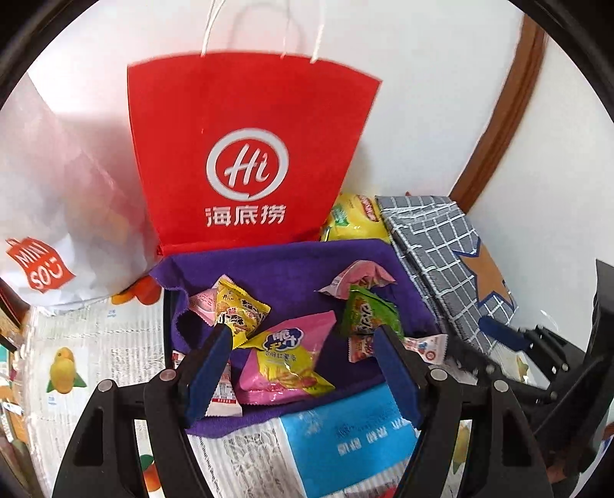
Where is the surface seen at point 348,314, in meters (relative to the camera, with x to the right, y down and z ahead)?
(0.054, 0.057, 0.271)

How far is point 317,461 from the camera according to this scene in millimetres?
143

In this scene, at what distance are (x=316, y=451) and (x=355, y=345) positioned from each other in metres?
0.147

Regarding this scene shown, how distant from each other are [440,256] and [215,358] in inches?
17.03

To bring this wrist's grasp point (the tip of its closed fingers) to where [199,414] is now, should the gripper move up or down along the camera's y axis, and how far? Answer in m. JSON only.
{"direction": "down", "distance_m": 0.018}

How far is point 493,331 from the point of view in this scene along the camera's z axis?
15.8 cm

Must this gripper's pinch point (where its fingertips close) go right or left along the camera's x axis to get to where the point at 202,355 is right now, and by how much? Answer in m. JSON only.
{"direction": "left", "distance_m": 0.040}

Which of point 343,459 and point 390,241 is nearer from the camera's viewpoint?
point 343,459

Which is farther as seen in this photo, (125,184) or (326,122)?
(125,184)

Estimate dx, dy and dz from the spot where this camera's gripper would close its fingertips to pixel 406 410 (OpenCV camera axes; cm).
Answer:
(3.8, 1.7, -6.3)

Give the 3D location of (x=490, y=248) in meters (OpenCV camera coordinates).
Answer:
(0.516, -0.051, 0.497)

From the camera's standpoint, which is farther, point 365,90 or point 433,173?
point 433,173

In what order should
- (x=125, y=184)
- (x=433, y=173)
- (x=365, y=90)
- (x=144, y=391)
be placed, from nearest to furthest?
(x=144, y=391)
(x=365, y=90)
(x=125, y=184)
(x=433, y=173)

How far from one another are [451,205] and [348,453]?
1.630ft

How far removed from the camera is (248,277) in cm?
30.9

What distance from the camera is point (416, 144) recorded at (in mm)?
389

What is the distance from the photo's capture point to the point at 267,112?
17.6cm

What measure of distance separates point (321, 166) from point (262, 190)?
0.070m

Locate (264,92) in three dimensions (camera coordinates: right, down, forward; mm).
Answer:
(-33, -148, 159)

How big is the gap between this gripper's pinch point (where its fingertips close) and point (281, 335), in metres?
0.089

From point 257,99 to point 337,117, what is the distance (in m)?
0.079

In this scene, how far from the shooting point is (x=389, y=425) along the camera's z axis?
6.69 inches

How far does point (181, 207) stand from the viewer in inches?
9.02

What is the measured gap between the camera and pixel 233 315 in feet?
0.740

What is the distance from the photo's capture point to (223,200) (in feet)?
0.798

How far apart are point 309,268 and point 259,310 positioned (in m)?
0.107

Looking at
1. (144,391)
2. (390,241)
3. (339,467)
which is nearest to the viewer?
(144,391)
